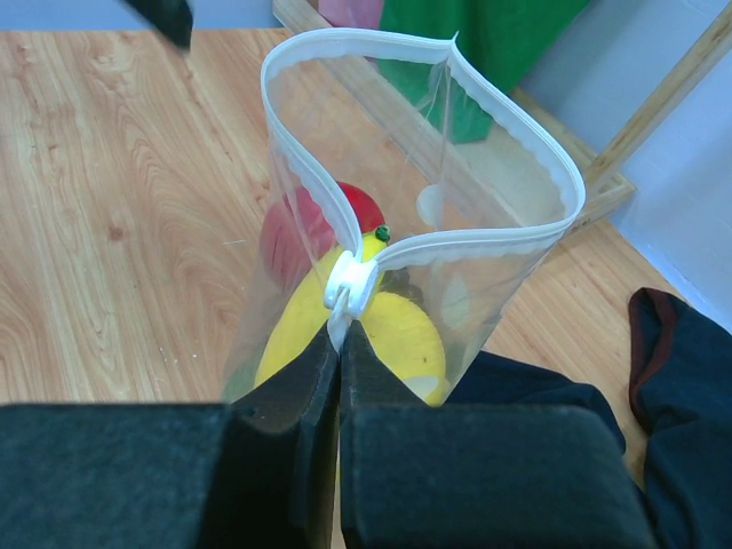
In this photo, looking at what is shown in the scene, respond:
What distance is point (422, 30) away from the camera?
55.5 cm

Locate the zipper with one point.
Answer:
(356,38)

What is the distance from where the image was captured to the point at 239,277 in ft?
1.34

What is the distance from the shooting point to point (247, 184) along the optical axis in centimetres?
48.2

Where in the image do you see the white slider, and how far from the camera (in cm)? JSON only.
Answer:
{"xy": [349, 285], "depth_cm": 12.3}

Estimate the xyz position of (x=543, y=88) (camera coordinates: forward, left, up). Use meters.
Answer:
(0.669, -0.274, 0.277)

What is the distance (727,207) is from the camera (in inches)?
20.46

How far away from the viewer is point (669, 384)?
1.351 feet

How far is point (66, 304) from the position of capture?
1.156 feet

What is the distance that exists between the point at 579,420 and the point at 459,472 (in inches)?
0.41

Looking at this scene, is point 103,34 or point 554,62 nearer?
point 103,34

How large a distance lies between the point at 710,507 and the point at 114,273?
0.49 metres

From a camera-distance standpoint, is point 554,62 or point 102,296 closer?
point 102,296

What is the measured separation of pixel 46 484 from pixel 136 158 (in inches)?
19.76

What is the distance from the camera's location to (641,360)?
470 mm

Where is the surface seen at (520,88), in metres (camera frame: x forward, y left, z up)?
(0.685, -0.245, 0.284)

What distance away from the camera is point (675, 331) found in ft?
1.56

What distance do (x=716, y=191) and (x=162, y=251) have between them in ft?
2.04

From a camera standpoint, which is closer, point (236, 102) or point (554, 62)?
point (236, 102)
